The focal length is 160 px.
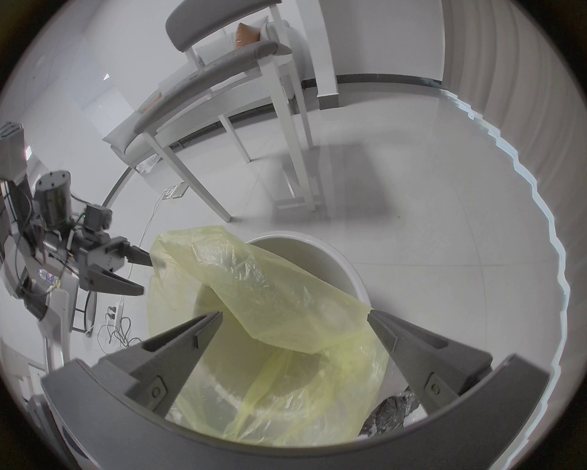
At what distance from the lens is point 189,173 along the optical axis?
1.334ft

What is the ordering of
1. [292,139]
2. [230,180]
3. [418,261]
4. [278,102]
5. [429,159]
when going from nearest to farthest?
[278,102], [292,139], [418,261], [429,159], [230,180]

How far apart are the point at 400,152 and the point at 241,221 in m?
0.710

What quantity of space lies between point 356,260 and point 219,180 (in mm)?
756

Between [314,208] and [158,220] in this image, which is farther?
[158,220]

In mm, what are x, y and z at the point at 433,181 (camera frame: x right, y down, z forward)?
(510, -198, 442)

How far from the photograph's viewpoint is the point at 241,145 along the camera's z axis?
69.2 centimetres

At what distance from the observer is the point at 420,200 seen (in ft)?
1.395

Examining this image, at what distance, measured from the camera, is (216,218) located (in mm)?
634

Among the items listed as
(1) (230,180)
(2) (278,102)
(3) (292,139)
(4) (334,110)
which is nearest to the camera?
(2) (278,102)

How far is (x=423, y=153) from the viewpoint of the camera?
0.511m

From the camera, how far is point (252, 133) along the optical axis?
3.147ft

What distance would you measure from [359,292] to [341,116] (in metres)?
1.029

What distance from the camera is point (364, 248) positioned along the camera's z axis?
1.348 feet

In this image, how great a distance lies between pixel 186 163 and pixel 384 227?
143.0 centimetres

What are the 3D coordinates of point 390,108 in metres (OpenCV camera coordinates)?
(0.626, -0.818, 0.747)

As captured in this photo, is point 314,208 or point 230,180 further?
point 230,180

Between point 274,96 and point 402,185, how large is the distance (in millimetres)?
486

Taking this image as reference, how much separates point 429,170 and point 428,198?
15.2 centimetres

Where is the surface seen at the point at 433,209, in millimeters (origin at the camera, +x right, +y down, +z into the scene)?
(444, -83, 398)

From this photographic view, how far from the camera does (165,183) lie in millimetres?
1027

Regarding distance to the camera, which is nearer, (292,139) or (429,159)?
(292,139)

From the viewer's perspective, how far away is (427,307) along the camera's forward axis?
29.4cm
